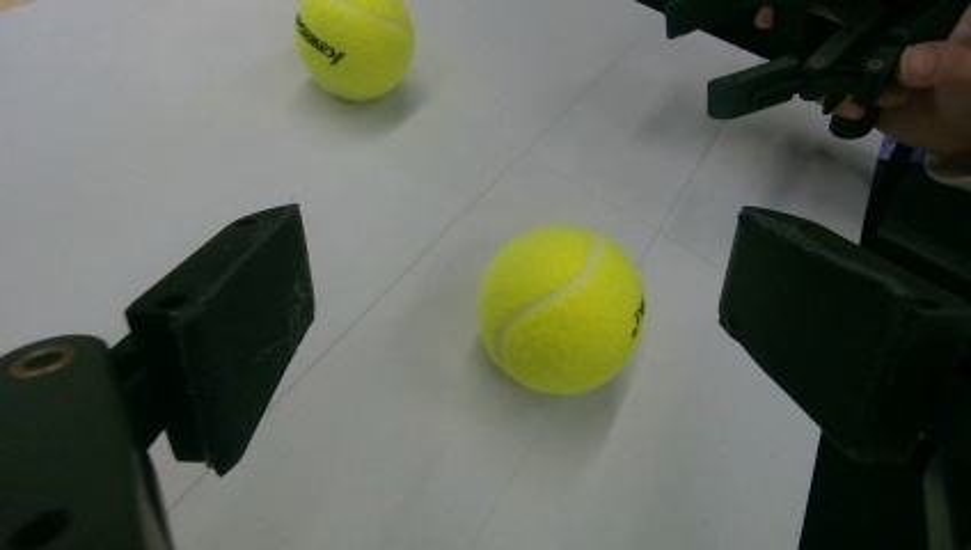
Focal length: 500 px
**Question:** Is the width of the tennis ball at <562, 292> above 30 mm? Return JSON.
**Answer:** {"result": true}

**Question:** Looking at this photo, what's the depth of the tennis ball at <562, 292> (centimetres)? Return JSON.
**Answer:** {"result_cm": 17.5}

